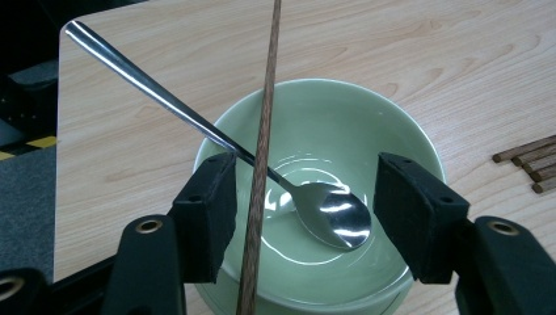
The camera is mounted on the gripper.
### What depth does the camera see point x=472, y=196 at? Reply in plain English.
Around 201 millimetres.

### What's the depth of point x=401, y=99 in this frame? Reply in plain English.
Roughly 250 millimetres from the viewpoint.

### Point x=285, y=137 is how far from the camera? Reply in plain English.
I'd say 186 millimetres.

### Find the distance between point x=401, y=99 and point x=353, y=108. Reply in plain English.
Around 105 millimetres.

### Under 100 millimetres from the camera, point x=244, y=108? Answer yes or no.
No

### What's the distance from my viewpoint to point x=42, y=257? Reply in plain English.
Estimated at 816 millimetres.

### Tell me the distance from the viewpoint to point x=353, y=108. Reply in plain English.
The camera is 170 millimetres from point x=353, y=108.

